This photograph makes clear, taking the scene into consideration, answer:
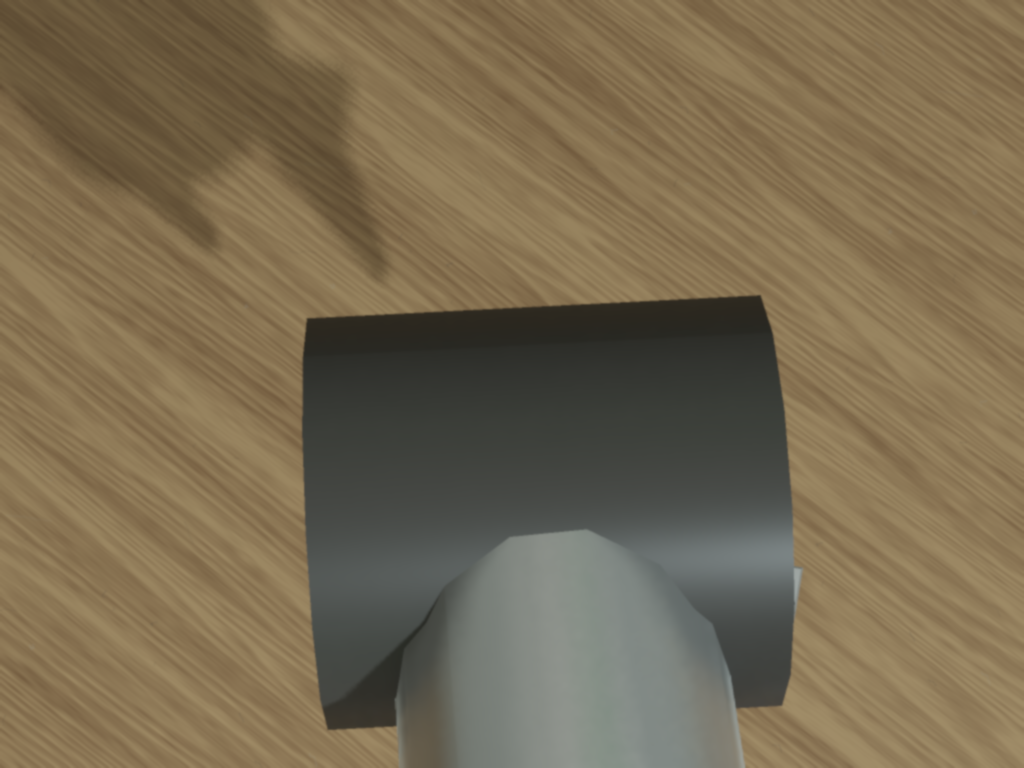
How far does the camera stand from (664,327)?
0.376 metres

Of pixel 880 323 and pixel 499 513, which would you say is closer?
pixel 499 513

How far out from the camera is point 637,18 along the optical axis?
0.962m

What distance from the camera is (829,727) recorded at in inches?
35.24

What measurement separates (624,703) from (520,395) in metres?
0.051

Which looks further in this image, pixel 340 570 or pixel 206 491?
pixel 206 491

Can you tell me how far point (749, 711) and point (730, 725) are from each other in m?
0.547

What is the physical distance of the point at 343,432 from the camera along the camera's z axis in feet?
1.189

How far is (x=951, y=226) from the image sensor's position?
3.088 feet

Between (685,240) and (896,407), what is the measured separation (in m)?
0.103

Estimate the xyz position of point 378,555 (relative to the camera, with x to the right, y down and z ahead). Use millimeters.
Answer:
(-20, 25, 360)

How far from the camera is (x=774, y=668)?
371mm

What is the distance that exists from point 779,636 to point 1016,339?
586mm

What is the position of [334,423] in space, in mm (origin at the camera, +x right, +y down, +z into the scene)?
(-26, 6, 363)

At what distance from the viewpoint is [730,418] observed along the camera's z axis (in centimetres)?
36.3

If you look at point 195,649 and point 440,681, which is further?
point 195,649

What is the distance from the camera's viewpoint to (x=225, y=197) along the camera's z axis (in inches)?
37.15

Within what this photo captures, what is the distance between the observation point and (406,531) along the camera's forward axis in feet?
1.178

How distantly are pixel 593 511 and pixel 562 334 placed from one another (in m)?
0.031

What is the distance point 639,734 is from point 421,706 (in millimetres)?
35

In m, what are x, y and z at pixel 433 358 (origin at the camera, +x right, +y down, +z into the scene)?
(-0.012, -0.004, 0.371)
